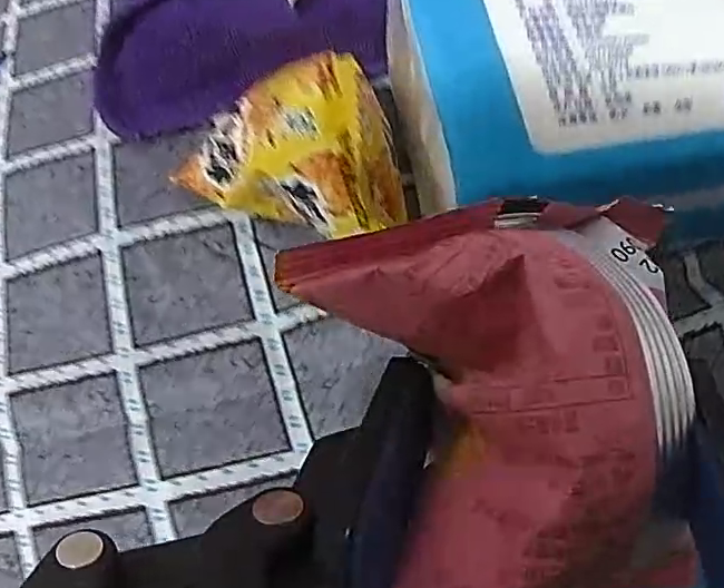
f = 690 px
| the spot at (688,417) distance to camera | 0.090 m |
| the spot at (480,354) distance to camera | 0.102 m |
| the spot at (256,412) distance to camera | 0.179 m |
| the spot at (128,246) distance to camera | 0.200 m |
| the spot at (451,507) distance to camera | 0.099 m |
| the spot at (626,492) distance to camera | 0.088 m |
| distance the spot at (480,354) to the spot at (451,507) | 0.024 m |
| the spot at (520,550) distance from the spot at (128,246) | 0.152 m |
